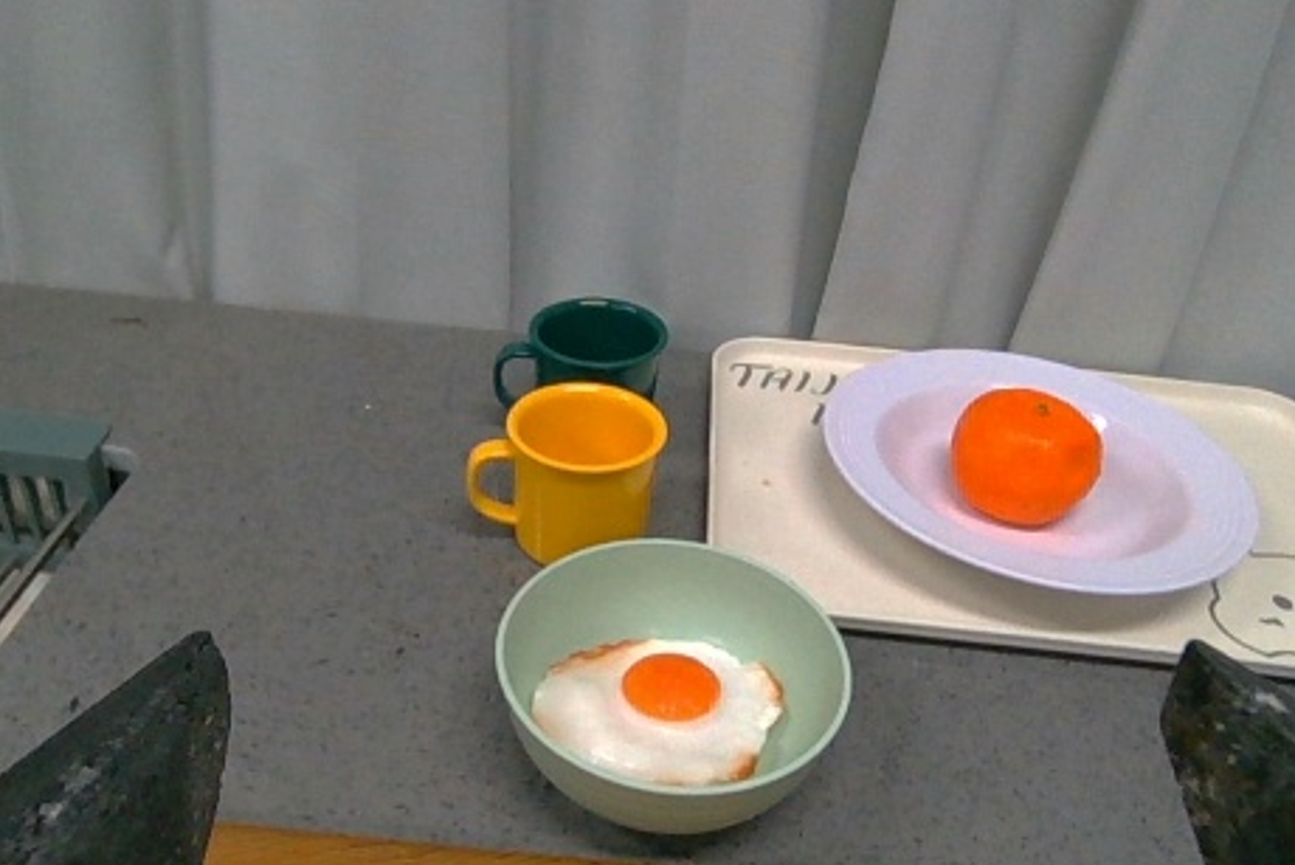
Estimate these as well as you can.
- Given a 10 cm finger opening, is the orange @ column 1026, row 455 too wide? Write 1 for yes and 0 for no.
- 0
- In the picture, is the white deep plate @ column 1169, row 517 further left or further right than the yellow mug?
- right
- Horizontally in the image, is the orange @ column 1026, row 455 on the left or the right of the yellow mug?
- right
- To bring the white deep plate @ column 1169, row 517 to the pale green bowl @ column 646, row 587, should the robot move it toward the left or the right side of the image?
- left
- If the robot picked up the orange @ column 1026, row 455, which way would it have to carry it in the image to reach the pale green bowl @ column 646, row 587, down or up?
- down
- Is the pale green bowl @ column 646, row 587 down or up from the yellow mug, going by the image?
- down
